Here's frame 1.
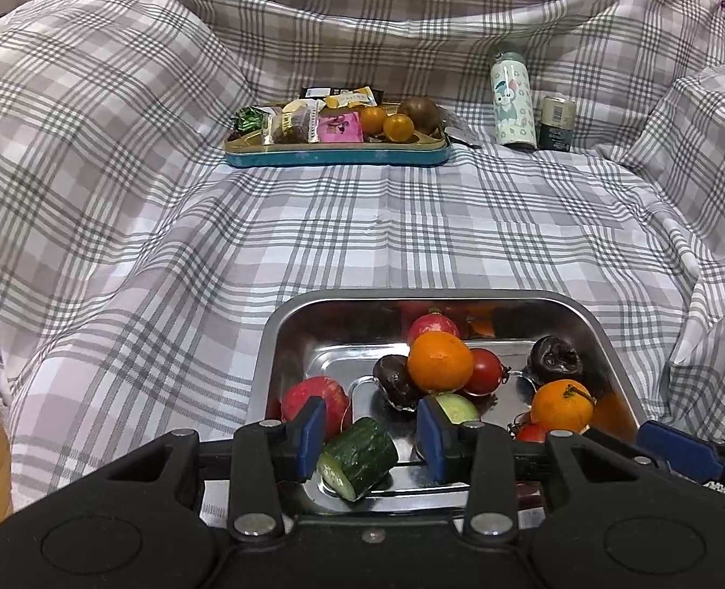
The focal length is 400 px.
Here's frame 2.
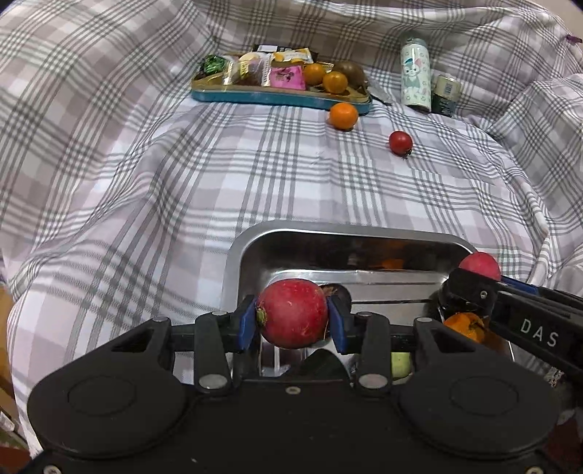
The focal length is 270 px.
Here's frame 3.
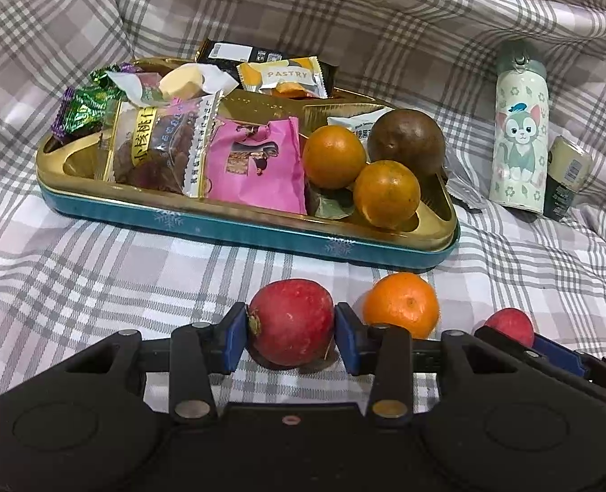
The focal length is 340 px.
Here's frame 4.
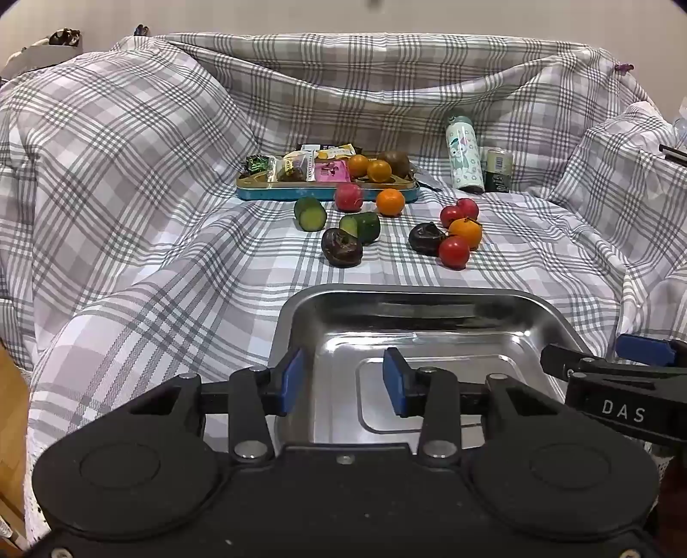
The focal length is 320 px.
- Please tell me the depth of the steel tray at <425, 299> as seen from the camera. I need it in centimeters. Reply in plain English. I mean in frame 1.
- 29.4 cm.
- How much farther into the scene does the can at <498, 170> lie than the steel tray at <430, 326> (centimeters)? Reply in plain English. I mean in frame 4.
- About 29.3 cm.
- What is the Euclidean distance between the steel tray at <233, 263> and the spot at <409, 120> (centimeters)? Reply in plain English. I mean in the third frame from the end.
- It comes to 40.9 cm.
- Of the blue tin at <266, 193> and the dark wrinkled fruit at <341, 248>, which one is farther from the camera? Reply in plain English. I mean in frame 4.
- Farther: the blue tin
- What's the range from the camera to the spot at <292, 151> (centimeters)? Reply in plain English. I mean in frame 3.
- Looks like 20.0 cm.
